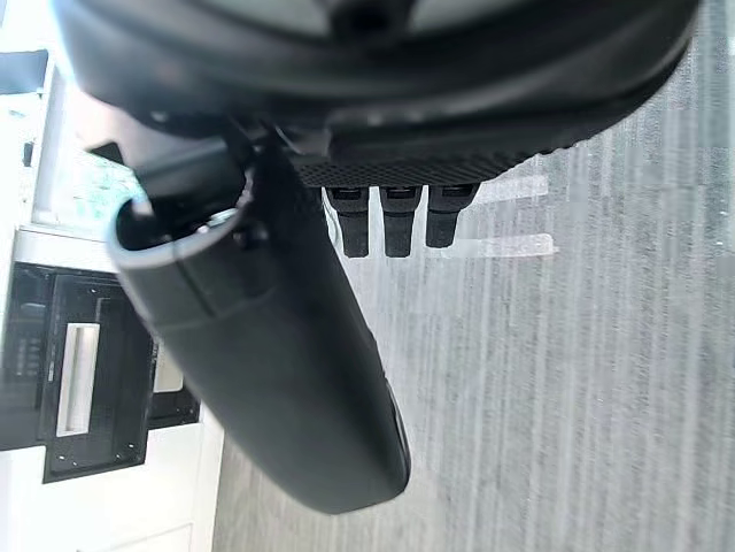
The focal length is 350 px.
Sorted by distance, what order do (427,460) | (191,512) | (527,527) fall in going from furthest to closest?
(191,512)
(427,460)
(527,527)

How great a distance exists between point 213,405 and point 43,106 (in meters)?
1.573

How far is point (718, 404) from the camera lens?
0.466 meters

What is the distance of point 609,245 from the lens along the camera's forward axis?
583 millimetres

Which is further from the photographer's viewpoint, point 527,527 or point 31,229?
point 31,229

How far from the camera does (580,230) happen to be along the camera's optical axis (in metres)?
0.617

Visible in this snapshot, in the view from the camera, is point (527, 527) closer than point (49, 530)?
Yes

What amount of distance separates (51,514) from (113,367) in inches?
25.50

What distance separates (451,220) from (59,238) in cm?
144.9

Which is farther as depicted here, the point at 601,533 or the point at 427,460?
the point at 427,460

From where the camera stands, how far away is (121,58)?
0.042 metres

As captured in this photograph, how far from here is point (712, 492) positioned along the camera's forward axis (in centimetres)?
45.8

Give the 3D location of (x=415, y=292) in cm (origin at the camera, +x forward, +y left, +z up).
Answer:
(87.7, -10.6, -2.7)

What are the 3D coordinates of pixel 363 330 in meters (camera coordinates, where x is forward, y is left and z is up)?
(0.066, 0.002, -0.009)

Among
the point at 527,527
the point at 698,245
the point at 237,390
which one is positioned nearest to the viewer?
the point at 237,390

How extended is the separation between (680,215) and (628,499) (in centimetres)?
44.2

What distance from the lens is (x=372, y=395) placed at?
62mm

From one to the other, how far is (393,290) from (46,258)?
112.1 centimetres

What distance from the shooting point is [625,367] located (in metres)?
0.550

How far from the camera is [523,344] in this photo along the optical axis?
67.0cm

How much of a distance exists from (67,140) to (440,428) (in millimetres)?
1475

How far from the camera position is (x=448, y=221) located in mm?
142

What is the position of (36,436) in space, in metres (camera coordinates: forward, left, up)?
(1.084, 1.078, -0.492)
